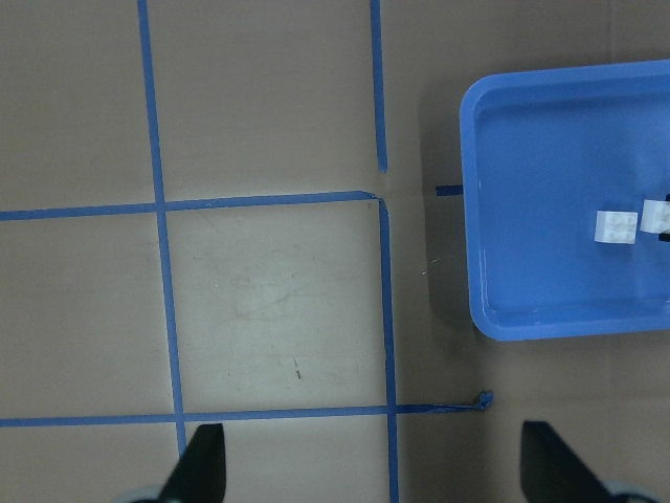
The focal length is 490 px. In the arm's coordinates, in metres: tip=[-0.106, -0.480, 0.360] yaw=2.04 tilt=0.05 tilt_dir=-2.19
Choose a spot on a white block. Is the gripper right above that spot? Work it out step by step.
White block: pixel (615, 225)
Spot straight below the gripper: (359, 282)
Gap right in the picture ≈ 0.260 m
Gap up in the picture ≈ 0.055 m
Picture right, in the arm's axes = (cos(yaw), sin(yaw)) = (cos(2.04), sin(2.04)) = (-0.452, 0.892)
Picture up, in the arm's axes = (-sin(yaw), cos(yaw)) = (-0.892, -0.452)
Move = gap right * picture right + gap up * picture up = 0.260 * (-0.452, 0.892) + 0.055 * (-0.892, -0.452) = (-0.167, 0.207) m
Target = tip + move = (-0.106, -0.480) + (-0.167, 0.207) = (-0.273, -0.273) m
Length of the move = sqrt((-0.167)^2 + 0.207^2) = 0.266 m
Lined up (within 0.02 m)? 0.266 >= 0.02, so no
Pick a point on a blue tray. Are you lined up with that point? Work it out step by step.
Blue tray: pixel (568, 144)
Spot straight below the gripper: (359, 282)
Gap right in the picture ≈ 0.220 m
Gap up in the picture ≈ 0.141 m
Picture right, in the arm's axes = (cos(yaw), sin(yaw)) = (cos(2.04), sin(2.04)) = (-0.452, 0.892)
Picture up, in the arm's axes = (-sin(yaw), cos(yaw)) = (-0.892, -0.452)
Move = gap right * picture right + gap up * picture up = 0.220 * (-0.452, 0.892) + 0.141 * (-0.892, -0.452) = (-0.225, 0.133) m
Target = tip + move = (-0.106, -0.480) + (-0.225, 0.133) = (-0.331, -0.347) m
Length of the move = sqrt((-0.225)^2 + 0.133^2) = 0.261 m
Lined up (within 0.02 m)? 0.261 >= 0.02, so no
